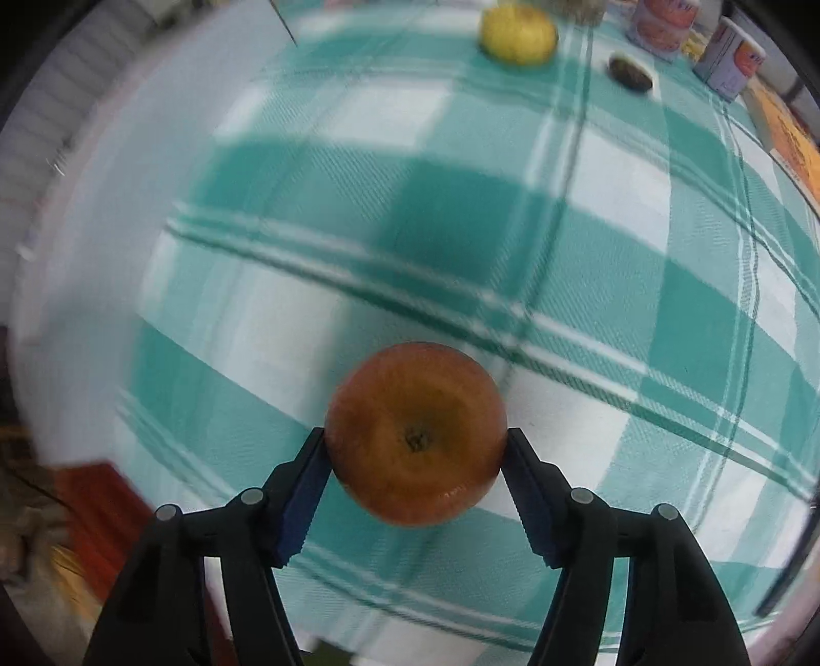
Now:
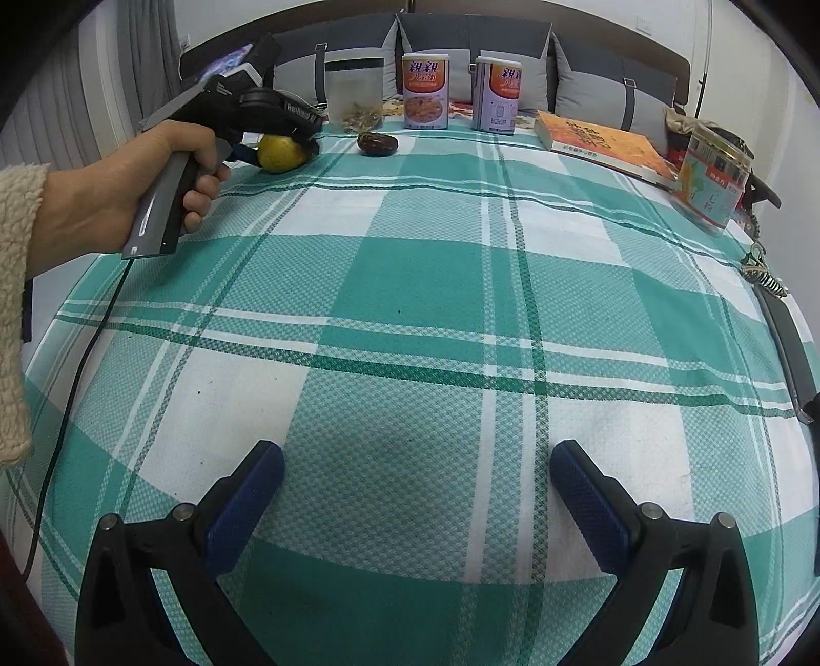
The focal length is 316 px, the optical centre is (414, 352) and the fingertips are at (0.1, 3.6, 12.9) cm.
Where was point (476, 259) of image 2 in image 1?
[732, 324]
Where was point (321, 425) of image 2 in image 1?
[627, 467]
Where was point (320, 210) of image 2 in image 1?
[614, 181]
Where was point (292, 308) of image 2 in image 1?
[616, 340]
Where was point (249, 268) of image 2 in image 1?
[561, 256]
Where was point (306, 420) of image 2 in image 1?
[619, 462]
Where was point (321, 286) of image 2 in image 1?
[639, 319]
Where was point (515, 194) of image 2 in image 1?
[755, 230]
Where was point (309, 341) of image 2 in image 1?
[632, 388]
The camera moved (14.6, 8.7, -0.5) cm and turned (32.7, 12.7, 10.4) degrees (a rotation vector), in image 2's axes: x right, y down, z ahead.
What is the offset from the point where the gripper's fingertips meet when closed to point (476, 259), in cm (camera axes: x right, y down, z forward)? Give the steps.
Match in image 1: (732, 324)
Lens distortion: too large to triangulate
Estimated depth ~ 17.6 cm
Right of the camera ~ 3.6 cm
Down from the camera ~ -5.4 cm
Offset = (right, down, depth) - fingertips = (3.6, -5.4, 17.6) - (0.1, 3.6, 12.9) = (3.5, -9.0, 4.7) cm
Between the fingers? no
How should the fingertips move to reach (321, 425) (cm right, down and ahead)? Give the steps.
Match in image 1: (627, 467)
Lens distortion: too large to triangulate
Estimated depth ~ 11.8 cm
Right of the camera ~ -3.7 cm
Down from the camera ~ 2.9 cm
Offset = (right, down, depth) - fingertips = (-3.7, 2.9, 11.8) - (0.1, 3.6, 12.9) = (-3.8, -0.7, -1.1) cm
Between the fingers? maybe
